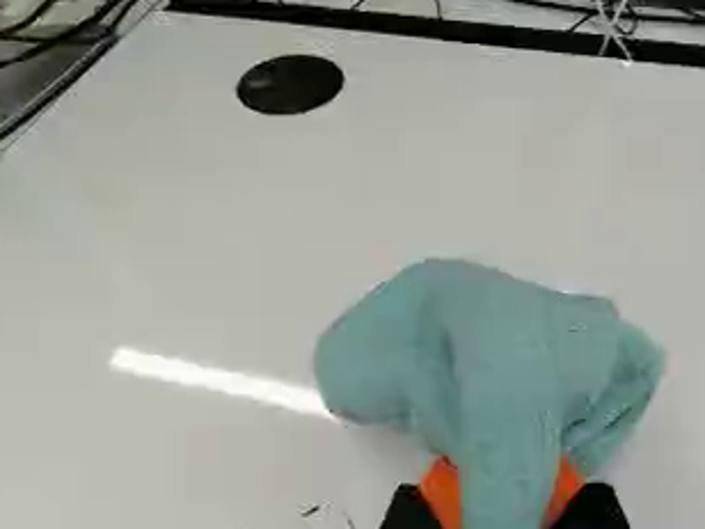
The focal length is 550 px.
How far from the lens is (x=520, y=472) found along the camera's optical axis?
120 millimetres

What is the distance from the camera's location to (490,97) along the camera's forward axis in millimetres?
479

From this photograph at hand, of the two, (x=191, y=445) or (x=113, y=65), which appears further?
(x=113, y=65)

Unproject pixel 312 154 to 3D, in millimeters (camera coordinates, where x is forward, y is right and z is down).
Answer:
(466, -26, -80)

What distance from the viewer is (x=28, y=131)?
0.546 meters

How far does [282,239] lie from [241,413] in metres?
0.133

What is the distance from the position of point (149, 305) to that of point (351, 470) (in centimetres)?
17.9

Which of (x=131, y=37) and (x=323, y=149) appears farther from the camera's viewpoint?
(x=131, y=37)

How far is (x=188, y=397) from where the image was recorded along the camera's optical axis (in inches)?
13.06

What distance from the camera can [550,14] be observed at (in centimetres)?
54.4

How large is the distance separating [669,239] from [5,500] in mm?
411

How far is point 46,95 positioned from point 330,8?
11.42 inches

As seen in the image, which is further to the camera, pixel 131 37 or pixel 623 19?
pixel 131 37

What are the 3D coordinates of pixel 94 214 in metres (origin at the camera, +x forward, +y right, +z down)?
(0.458, -0.175, -0.029)

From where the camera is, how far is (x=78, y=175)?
0.495 metres

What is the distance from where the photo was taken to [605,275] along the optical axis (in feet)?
1.080

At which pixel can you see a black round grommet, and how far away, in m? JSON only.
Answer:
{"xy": [289, 85], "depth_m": 0.534}

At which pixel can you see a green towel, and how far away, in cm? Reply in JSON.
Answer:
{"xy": [488, 367], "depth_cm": 13.6}

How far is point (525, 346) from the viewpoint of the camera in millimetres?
137
